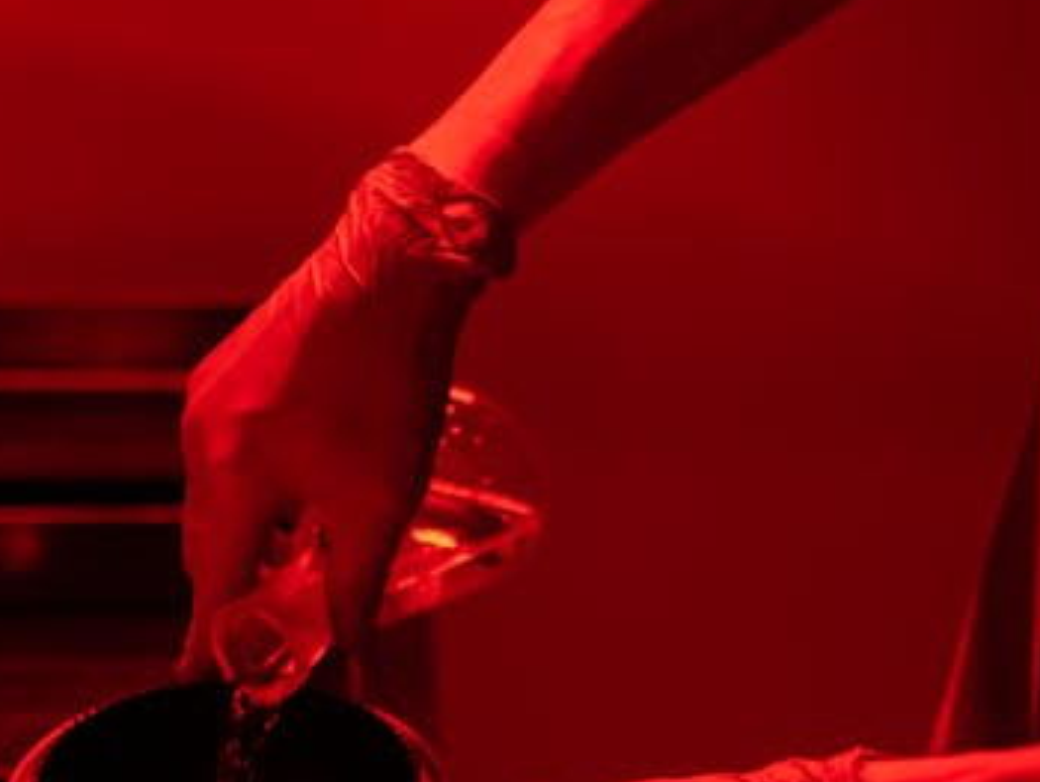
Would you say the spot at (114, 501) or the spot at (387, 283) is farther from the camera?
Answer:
the spot at (114, 501)
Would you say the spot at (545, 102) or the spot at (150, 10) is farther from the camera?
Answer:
the spot at (150, 10)
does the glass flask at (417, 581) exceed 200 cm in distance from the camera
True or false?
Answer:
false
